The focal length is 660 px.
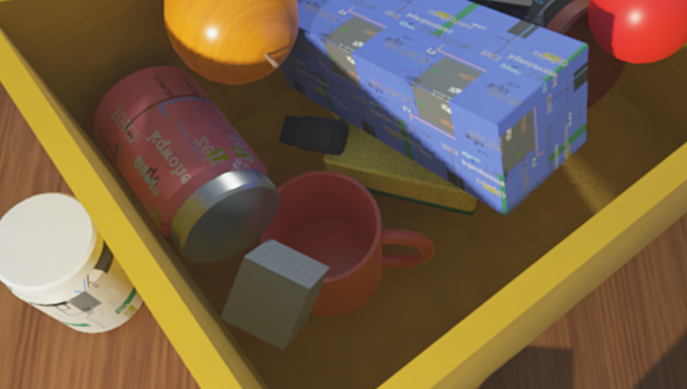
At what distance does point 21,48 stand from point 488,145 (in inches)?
10.43

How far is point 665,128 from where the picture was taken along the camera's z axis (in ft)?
1.745

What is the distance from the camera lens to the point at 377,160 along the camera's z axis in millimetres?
440

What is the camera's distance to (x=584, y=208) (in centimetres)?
51.2

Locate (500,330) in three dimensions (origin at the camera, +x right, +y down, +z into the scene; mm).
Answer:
(62, 54, 258)

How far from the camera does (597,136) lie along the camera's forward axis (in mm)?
539

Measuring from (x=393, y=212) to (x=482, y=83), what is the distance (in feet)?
0.672

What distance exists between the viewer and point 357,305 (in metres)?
0.482

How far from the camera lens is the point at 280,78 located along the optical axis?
0.555 metres

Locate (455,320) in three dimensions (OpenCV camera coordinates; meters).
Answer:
(0.083, 0.092, 0.480)

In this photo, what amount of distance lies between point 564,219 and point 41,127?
37.2cm

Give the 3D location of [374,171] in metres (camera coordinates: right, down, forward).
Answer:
(0.020, -0.015, 0.438)

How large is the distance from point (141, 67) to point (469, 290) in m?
0.279

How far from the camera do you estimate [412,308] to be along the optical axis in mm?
486

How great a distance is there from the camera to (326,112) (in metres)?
0.565

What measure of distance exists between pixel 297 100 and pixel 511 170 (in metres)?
0.275

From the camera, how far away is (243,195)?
1.258ft
